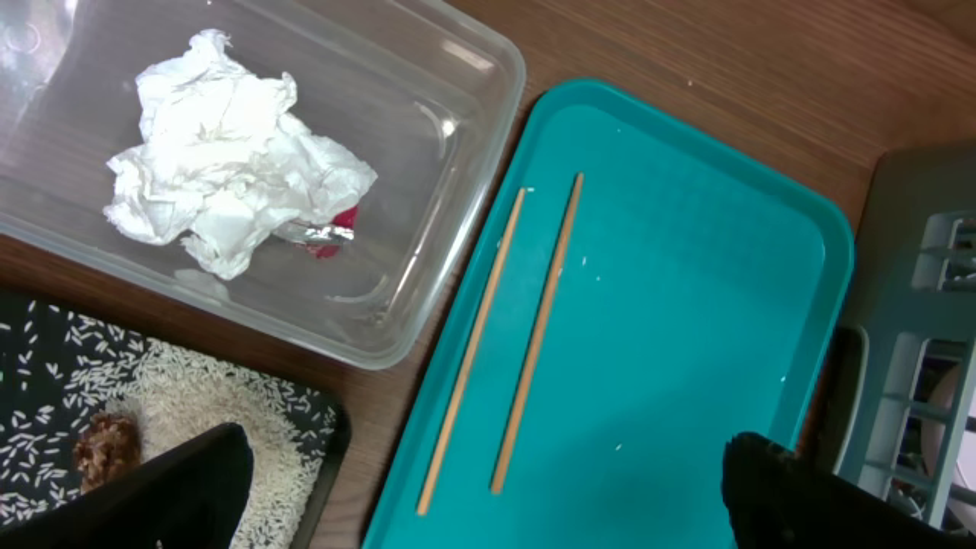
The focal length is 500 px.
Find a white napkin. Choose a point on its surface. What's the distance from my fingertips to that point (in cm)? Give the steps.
Where the fingertips would meet: at (485, 451), depth ~ 9.5 cm
White napkin: at (232, 173), depth ~ 27.2 cm
Forward = object depth - fingertip depth = 27.2 - 9.5 = 17.7 cm
Right of the fingertips ~ -14.1 cm
Down from the fingertips ~ -9.1 cm
Distance = sqrt(forward**2 + right**2 + down**2) = sqrt(17.7**2 + (-14.1)**2 + (-9.1)**2) = 24.4 cm
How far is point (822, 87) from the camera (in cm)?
42.9
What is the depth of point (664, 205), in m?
0.39
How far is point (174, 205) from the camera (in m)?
0.26
